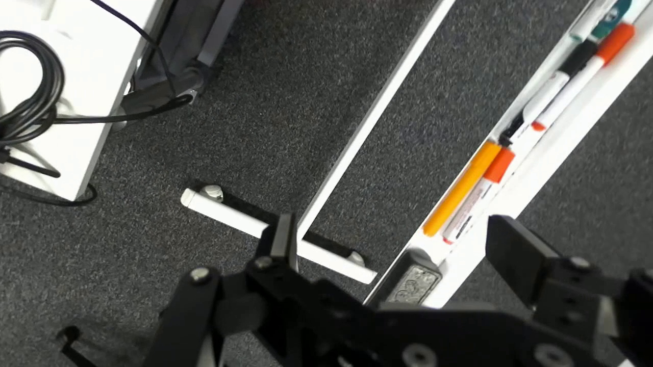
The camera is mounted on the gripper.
Prompt: closer to camera: the surface at (463, 99) or the surface at (169, 91)?
Response: The surface at (169, 91)

Prompt: The surface at (169, 91) from the surface at (495, 65), distance in cm? No need to be exact.
Response: 104 cm

Prompt: In this image, which is closer: the surface at (604, 84) or the surface at (38, 281)?
Response: The surface at (604, 84)

Prompt: What's the as-the-crow-flies distance from the surface at (463, 99) to the surface at (604, 84) in cm? No need to be exact.
Response: 85 cm

Prompt: i need the depth for the surface at (413, 142)
Measure in cm. No need to be exact.
Response: 124 cm

Prompt: How far away from the viewer does the surface at (495, 65) sit in cm? No need to be exact.
Response: 117 cm

Prompt: the depth at the surface at (467, 264) in cm? No need to be exact.
Response: 46 cm

Prompt: What distance is there between the surface at (38, 281) and the surface at (413, 142) in cm? No need to be exact.
Response: 144 cm

